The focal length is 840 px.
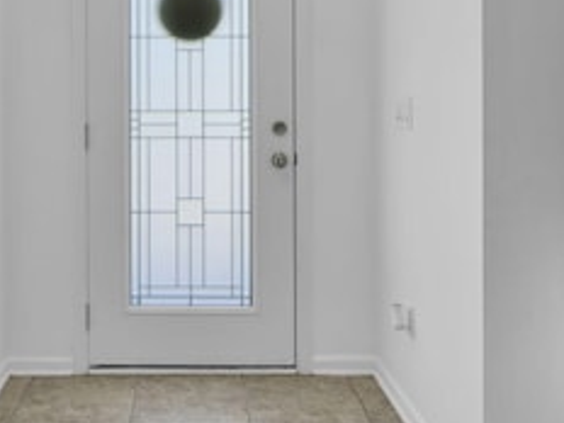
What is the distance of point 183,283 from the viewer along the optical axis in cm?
370

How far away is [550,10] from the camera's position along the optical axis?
7.52 ft

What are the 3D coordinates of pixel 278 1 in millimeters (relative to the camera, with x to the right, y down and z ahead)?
(-17, -914, 3566)

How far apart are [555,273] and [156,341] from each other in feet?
6.16

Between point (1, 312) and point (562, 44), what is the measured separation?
7.96 ft

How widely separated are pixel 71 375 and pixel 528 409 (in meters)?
1.98

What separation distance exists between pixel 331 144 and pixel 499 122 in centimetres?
139

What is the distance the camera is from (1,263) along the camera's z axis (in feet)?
11.4

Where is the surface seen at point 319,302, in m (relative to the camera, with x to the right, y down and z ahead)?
(0.15, 0.38, 3.75)

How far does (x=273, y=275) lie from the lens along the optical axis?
3709 millimetres

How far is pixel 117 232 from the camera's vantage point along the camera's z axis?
3.63 m

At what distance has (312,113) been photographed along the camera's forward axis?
3.63 meters

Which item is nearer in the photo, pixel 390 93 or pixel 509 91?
pixel 509 91

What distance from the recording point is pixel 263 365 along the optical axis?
3.76 m

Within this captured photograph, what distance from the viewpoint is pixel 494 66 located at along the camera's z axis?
90.9 inches

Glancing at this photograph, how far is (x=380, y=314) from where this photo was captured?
12.0 ft

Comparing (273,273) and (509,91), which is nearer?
(509,91)

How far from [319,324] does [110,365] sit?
0.92m

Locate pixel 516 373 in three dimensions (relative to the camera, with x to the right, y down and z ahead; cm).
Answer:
(62, 42, 241)

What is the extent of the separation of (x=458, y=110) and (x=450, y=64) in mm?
155
